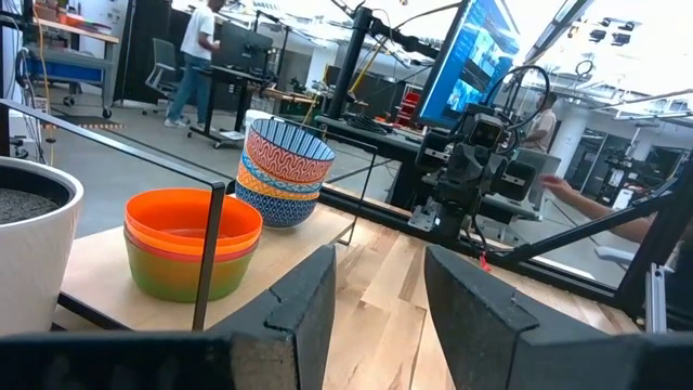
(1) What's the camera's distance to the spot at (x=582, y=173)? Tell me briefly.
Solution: The camera is 470.1 cm from the spot at (x=582, y=173).
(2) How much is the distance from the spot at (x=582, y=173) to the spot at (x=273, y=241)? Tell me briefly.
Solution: 534.8 cm
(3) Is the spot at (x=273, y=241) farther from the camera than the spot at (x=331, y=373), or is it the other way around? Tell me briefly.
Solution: the spot at (x=273, y=241)
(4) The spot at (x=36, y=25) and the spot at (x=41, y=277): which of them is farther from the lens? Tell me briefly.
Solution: That's the spot at (x=36, y=25).
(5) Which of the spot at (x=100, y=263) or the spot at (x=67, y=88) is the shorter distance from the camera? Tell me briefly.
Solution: Looks like the spot at (x=100, y=263).
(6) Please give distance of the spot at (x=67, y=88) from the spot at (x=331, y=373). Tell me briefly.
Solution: It comes to 585.5 cm.
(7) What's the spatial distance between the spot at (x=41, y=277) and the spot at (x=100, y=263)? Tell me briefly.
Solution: It's about 10.6 cm.
